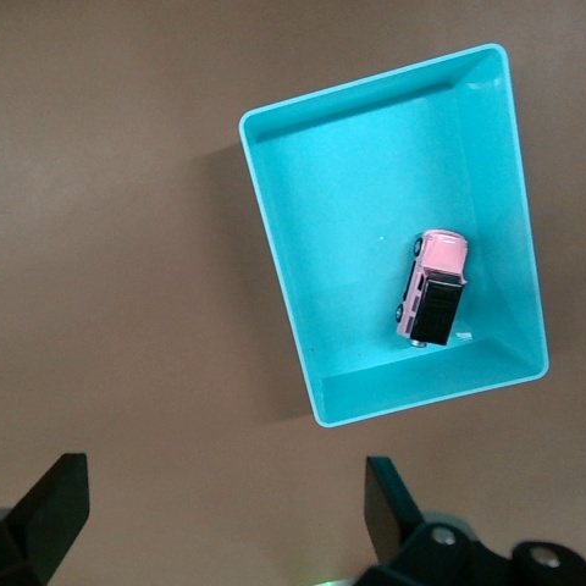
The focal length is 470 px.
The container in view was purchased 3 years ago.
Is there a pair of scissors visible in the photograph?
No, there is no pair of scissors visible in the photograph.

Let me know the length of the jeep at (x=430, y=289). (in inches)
4.9 in

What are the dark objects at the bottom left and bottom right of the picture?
They appear to be the fingers of the gripper that carries the camera.

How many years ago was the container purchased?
The container was purchased 3 years ago.

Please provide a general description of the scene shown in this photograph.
The photograph shows a brown surface viewed from above, on which a bright blue rectangular tray rests at a slight tilt. A pink toy vehicle with a black roof lies inside the tray. Dark gripper parts are visible along the bottom edge of the picture.

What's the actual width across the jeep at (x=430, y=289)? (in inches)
2.2 in

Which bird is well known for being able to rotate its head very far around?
The owl is well known for being able to rotate its head very far around.

